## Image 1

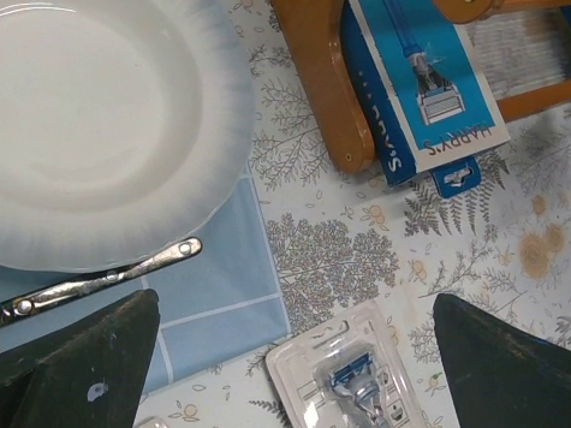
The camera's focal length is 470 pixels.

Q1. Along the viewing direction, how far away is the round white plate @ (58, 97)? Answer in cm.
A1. 27.8 cm

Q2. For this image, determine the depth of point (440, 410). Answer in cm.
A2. 36.7 cm

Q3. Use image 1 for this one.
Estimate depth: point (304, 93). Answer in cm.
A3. 37.1 cm

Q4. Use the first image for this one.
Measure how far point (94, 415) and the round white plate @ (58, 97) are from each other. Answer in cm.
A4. 22.5 cm

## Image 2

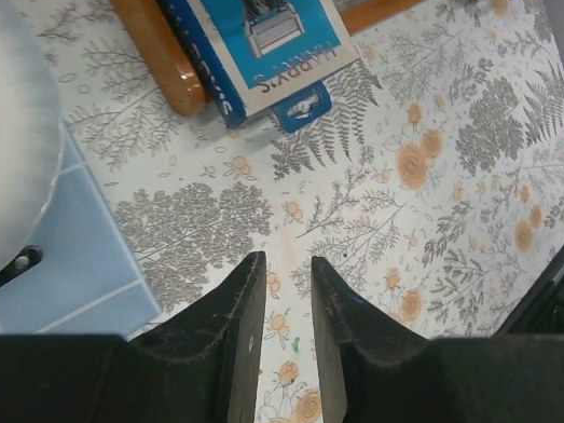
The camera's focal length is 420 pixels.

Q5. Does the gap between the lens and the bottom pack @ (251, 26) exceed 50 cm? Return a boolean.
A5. False

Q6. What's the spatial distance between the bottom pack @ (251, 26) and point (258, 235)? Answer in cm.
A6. 15.4 cm

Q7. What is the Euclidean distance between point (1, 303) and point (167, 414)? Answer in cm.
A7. 25.3 cm

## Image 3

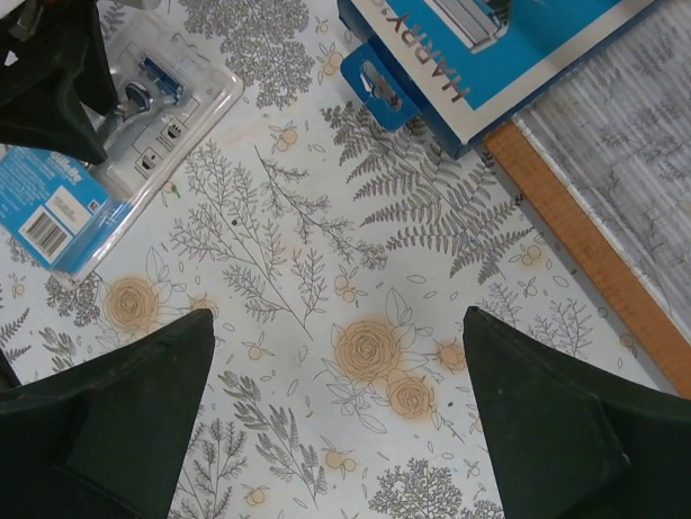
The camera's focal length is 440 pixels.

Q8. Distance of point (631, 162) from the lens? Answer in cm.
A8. 27.4 cm

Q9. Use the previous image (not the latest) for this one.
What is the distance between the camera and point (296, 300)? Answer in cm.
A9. 35.4 cm

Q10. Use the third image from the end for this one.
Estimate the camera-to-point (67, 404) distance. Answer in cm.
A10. 9.2 cm

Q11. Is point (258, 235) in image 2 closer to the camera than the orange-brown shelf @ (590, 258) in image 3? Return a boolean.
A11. False

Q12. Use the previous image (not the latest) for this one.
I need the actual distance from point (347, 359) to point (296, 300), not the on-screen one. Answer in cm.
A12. 29.7 cm

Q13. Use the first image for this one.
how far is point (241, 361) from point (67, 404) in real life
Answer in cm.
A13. 21.9 cm

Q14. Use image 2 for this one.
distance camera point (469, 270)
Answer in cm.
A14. 47.6 cm

